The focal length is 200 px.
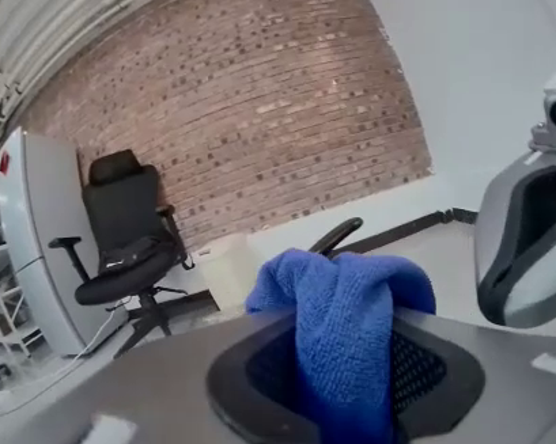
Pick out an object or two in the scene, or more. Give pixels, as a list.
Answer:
- blue cloth (339, 315)

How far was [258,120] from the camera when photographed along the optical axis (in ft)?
4.055

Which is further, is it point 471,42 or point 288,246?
point 288,246

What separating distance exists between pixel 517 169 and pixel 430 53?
4.359ft

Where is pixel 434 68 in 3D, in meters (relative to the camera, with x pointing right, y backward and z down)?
(0.839, -0.747, -0.890)

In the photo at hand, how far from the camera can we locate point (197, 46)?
1.193 meters

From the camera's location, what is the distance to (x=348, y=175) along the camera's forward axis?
1222mm

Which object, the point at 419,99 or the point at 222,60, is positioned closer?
the point at 419,99

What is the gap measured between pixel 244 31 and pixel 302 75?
56.3cm

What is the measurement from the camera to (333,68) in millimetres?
1105

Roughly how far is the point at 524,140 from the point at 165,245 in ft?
5.786

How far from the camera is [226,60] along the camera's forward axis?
1188mm

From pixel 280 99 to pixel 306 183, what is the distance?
572mm

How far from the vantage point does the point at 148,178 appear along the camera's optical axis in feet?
4.280

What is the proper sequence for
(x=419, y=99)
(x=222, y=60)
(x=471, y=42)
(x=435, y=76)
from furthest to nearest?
1. (x=222, y=60)
2. (x=419, y=99)
3. (x=435, y=76)
4. (x=471, y=42)

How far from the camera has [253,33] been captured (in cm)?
112.7

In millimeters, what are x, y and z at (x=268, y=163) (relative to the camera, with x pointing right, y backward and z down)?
(-68, -1277, -364)

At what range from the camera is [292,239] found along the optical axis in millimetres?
1305
